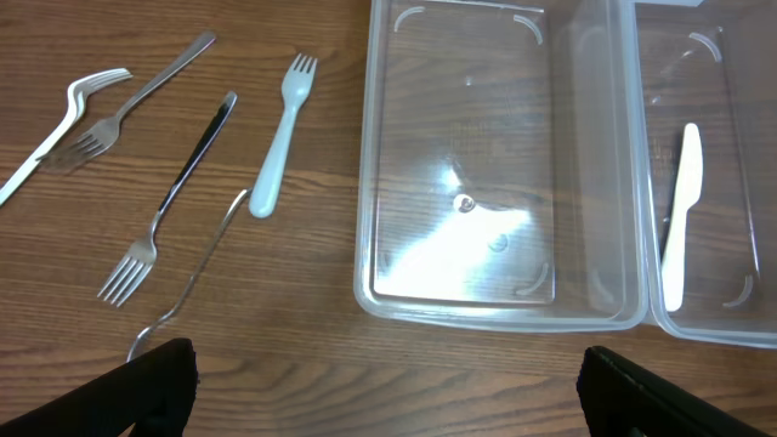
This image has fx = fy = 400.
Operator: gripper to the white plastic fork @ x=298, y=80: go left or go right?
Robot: left
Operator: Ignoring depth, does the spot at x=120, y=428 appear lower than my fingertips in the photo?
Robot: yes
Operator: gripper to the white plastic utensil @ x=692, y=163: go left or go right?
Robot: right
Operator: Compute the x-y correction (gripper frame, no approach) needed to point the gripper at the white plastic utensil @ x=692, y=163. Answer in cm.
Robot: 28.4 to the right / 4.2 down
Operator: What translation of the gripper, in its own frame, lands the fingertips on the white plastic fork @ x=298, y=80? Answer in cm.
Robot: 8.5 to the left / 2.8 up / 30.9 forward
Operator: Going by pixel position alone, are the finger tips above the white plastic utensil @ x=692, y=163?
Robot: no
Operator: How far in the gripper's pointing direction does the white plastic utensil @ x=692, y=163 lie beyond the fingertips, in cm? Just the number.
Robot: 28.3
